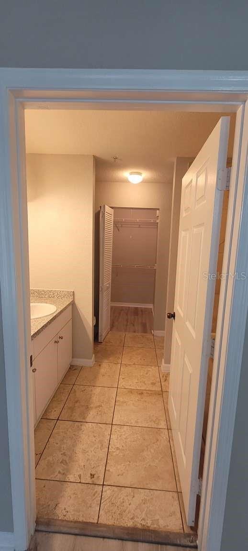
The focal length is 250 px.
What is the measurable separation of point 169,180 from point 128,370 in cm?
247

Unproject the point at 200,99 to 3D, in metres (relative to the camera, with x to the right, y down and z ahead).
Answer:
(0.26, -0.60, 0.85)

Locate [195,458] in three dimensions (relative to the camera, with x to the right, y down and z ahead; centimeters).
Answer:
(34, 87, 118)

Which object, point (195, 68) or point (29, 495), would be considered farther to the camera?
point (29, 495)

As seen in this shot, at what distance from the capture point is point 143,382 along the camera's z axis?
258cm

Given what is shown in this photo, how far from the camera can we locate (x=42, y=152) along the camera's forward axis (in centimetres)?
244

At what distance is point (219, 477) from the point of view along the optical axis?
1003 mm

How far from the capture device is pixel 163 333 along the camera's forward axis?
3.80m

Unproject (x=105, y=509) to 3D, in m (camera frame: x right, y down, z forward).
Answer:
(-0.10, 1.24, 1.32)

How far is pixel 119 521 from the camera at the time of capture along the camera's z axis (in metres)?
1.27

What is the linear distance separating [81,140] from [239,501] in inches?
96.1

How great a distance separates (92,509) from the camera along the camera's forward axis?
4.32 ft

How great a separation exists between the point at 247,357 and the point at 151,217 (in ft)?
14.7

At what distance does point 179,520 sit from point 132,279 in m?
4.31

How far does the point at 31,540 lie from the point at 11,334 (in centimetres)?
104

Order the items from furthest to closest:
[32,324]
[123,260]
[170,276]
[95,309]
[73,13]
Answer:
[123,260], [95,309], [170,276], [32,324], [73,13]

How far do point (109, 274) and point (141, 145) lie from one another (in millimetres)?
2033

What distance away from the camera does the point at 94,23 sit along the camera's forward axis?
79 centimetres

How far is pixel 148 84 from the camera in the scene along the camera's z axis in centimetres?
80

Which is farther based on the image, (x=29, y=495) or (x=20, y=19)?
(x=29, y=495)

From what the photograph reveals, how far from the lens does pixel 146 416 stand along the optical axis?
207cm

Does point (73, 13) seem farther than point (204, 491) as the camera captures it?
No

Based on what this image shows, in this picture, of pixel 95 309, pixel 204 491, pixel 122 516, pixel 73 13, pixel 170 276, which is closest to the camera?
pixel 73 13
